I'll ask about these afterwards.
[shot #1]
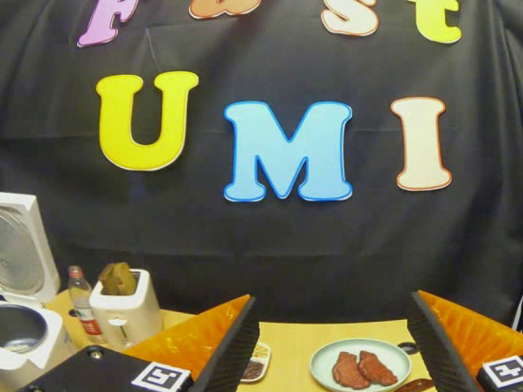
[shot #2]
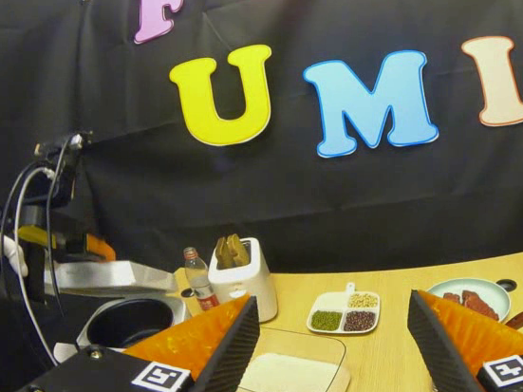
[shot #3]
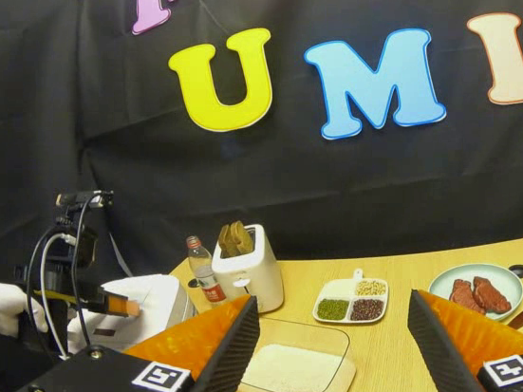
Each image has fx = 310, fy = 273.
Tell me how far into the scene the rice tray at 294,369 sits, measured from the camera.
45.5 centimeters.
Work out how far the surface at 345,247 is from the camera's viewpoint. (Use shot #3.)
88.3 centimeters.
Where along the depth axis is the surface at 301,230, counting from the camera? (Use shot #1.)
80.8 centimeters.
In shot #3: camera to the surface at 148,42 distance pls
87.7 centimeters.
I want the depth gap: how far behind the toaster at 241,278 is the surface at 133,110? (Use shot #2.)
34.7 centimeters.
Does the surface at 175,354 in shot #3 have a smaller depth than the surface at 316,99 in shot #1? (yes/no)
Yes.
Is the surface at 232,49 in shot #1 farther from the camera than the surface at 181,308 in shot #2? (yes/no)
Yes.
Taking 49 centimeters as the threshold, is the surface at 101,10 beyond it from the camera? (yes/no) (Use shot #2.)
Yes.
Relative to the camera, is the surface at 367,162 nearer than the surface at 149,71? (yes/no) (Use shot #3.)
Yes.
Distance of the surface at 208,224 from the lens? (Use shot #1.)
83.4 centimeters.
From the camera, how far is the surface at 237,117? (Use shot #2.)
87.6 centimeters.
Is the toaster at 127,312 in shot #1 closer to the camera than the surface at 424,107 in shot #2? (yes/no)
Yes.
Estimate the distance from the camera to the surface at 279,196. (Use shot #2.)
90.5 centimeters.
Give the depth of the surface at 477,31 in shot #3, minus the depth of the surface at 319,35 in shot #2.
-20.1 centimeters.
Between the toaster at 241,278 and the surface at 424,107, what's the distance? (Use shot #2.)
67.2 centimeters.
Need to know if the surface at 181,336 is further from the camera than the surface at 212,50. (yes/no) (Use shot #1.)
No.
